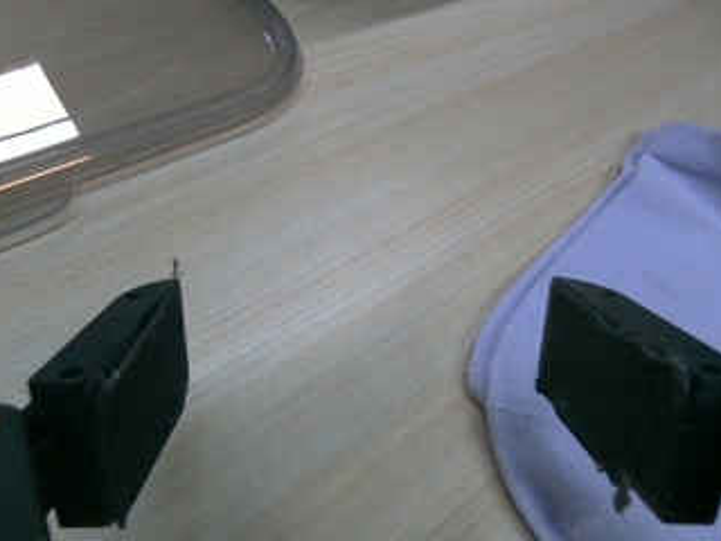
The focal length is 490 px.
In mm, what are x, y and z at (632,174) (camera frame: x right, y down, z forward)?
(107, -38, 200)

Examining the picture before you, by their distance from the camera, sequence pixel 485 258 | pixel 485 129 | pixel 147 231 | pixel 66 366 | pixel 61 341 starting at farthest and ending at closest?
pixel 485 129
pixel 485 258
pixel 147 231
pixel 61 341
pixel 66 366

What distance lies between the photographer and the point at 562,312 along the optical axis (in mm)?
93

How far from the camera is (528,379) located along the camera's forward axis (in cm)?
14.1

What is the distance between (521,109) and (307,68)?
8.8 cm

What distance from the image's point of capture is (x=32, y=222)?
0.415 ft

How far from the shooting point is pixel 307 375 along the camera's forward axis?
0.127 m

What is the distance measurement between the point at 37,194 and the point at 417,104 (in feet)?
0.437

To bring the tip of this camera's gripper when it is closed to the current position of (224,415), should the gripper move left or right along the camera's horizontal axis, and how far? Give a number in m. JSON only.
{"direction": "left", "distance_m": 0.035}

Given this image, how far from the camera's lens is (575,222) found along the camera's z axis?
18.0 centimetres

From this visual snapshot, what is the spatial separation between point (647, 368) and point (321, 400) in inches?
2.98

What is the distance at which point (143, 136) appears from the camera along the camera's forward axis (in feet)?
0.485

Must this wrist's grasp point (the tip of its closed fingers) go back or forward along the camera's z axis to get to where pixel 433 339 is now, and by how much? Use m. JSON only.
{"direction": "forward", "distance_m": 0.028}

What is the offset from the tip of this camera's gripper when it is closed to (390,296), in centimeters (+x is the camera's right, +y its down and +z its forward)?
(0.7, 0.0, 3.2)

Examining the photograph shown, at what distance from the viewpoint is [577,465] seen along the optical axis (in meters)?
0.134

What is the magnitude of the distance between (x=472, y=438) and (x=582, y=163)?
0.401 ft

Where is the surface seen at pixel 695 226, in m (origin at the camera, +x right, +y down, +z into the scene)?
(0.127, -0.017, 0.195)

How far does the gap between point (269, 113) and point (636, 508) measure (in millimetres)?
157

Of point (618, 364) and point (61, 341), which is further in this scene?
point (61, 341)

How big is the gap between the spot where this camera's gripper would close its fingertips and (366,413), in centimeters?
3.2

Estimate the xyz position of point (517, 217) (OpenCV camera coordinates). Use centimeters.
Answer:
(5.4, -1.8, 17.4)

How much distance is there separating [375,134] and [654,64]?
0.161 meters

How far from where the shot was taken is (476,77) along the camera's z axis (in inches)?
8.09

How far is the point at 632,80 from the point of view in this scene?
233 mm

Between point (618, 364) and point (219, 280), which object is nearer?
point (618, 364)

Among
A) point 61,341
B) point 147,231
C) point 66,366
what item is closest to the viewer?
point 66,366

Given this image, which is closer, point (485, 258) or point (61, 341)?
point (61, 341)
